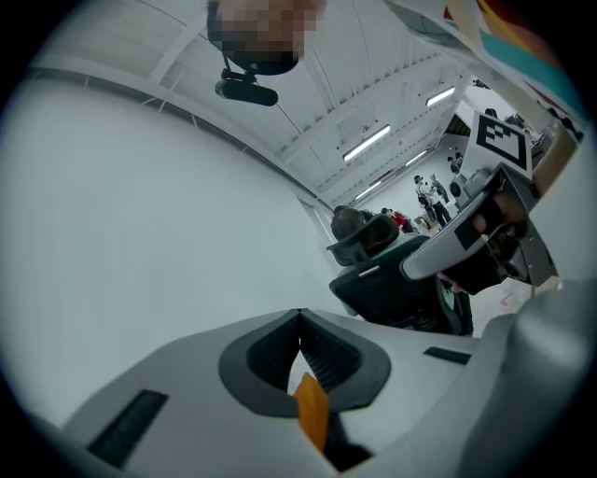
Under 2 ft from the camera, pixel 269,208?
no
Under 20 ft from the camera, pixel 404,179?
yes
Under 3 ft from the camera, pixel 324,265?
no
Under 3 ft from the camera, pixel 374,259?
yes
